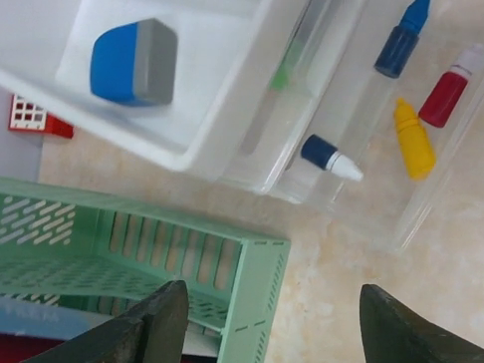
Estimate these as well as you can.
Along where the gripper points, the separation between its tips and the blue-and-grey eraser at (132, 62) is 14.9 centimeters.
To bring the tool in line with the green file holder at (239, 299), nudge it left.
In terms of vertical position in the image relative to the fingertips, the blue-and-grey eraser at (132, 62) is further up.
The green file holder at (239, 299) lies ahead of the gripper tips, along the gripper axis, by 11.9 centimeters.
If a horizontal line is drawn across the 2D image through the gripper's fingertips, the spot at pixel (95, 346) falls below it.
